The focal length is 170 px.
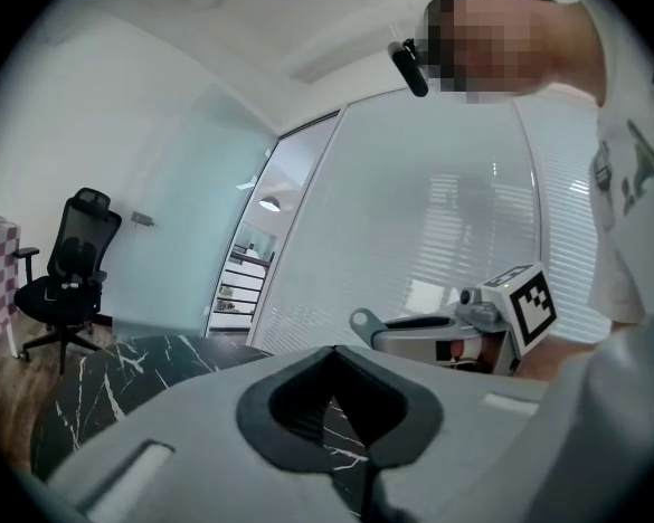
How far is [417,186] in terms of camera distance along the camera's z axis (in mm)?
593

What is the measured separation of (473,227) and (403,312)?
373mm

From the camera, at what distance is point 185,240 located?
1.263 metres

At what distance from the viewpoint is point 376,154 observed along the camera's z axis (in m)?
0.754

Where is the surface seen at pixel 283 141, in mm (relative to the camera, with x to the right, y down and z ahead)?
(-499, -1356, 1660)

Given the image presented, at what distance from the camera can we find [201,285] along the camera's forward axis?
1455mm

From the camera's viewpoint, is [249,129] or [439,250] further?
[249,129]

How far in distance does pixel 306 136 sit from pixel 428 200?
150.6 cm

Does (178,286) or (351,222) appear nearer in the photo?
(351,222)

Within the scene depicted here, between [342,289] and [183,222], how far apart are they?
1500 millimetres

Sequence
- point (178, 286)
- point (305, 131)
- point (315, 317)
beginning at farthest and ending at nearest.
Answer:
1. point (305, 131)
2. point (178, 286)
3. point (315, 317)

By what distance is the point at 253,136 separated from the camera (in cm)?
145.9

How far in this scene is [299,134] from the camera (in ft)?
4.913

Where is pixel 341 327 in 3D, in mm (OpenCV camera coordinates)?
(56, 261, 630)

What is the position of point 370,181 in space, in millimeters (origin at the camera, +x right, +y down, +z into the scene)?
(200, -375, 732)

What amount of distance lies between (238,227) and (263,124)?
1150 millimetres

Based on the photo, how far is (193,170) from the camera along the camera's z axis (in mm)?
1172

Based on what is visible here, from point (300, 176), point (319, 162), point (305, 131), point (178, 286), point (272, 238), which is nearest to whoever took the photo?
point (319, 162)

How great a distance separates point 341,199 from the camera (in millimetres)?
807

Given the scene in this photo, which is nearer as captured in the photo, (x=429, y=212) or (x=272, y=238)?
(x=429, y=212)

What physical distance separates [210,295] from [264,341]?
1.089 meters

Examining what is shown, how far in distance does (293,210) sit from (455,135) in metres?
0.921

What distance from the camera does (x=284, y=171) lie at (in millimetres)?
2149
